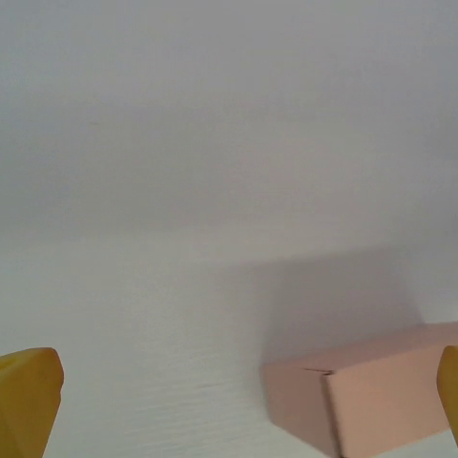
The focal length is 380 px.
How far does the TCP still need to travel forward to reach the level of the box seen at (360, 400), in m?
0.051 meters

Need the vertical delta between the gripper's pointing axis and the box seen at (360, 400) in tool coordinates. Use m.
down 0.074 meters

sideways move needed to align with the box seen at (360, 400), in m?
right 0.054 meters

